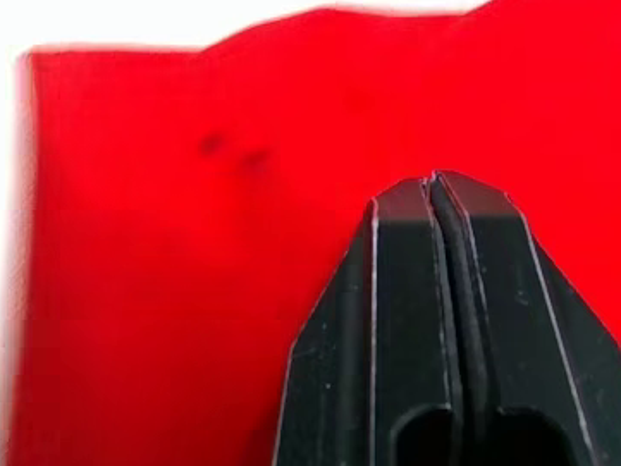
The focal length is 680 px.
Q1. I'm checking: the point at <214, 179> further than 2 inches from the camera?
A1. yes

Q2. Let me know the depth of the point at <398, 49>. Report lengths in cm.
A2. 12

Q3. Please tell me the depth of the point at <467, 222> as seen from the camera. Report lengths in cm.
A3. 7

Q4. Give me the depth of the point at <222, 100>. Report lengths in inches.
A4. 5

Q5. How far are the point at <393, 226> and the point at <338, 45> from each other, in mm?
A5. 65

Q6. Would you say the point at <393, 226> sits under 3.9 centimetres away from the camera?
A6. no

